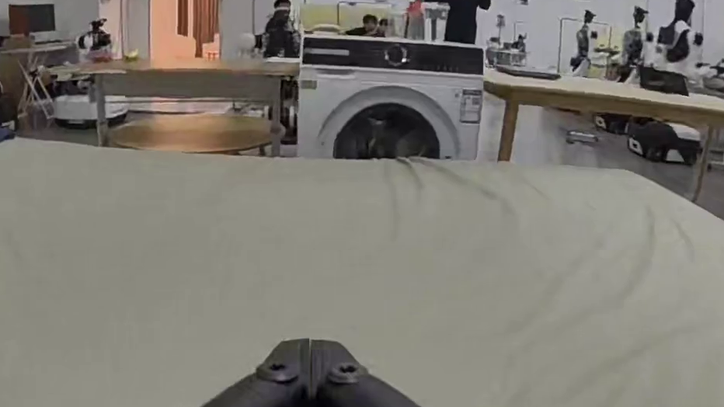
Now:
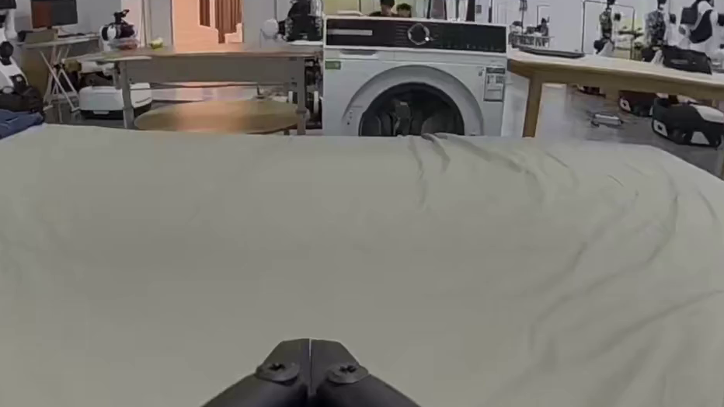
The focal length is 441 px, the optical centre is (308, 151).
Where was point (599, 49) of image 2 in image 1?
[575, 67]
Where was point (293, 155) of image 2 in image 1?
[272, 177]
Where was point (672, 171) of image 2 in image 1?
[649, 200]
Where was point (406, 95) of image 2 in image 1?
[382, 115]
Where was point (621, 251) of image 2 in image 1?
[599, 282]
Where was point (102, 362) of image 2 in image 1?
[77, 401]
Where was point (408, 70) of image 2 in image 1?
[384, 90]
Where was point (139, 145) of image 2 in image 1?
[114, 163]
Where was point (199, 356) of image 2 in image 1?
[174, 396]
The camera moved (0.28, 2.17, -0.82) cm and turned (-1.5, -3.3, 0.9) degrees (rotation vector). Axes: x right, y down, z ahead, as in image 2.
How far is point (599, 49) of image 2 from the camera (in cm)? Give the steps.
Same point in image 1: (575, 67)
Lens distortion: too large to triangulate
Estimated depth: about 548.8 cm
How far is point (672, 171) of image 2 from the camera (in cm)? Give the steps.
Same point in image 1: (649, 200)
Lens distortion: too large to triangulate
Estimated depth: about 72.6 cm
